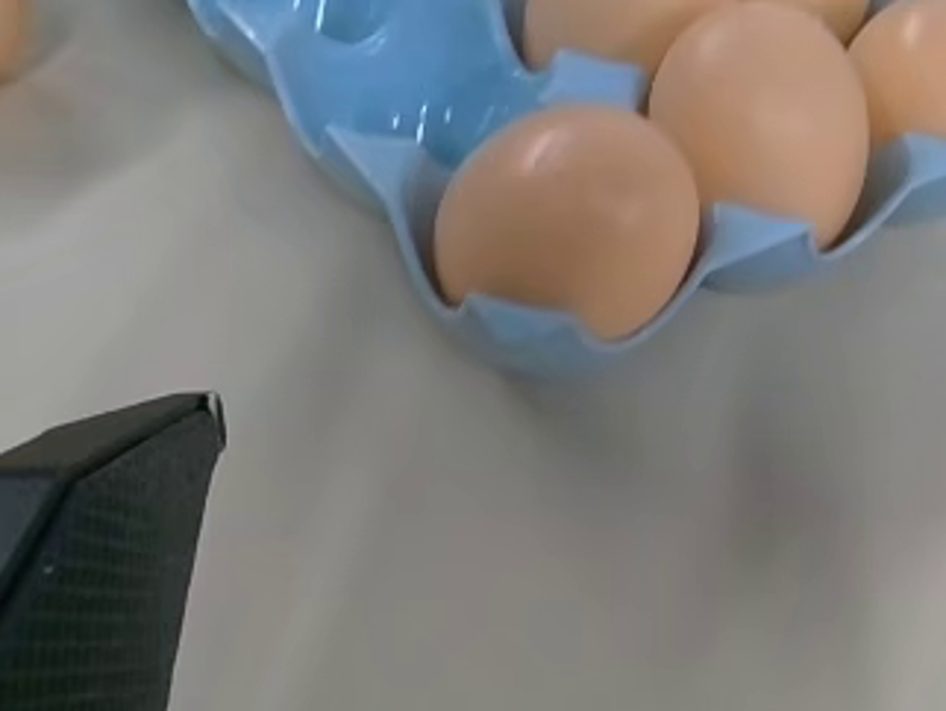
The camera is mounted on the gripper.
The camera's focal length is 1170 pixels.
Operator: How wide is the egg at [571, 210] where the fingers would close on it?
Robot: 39 millimetres.
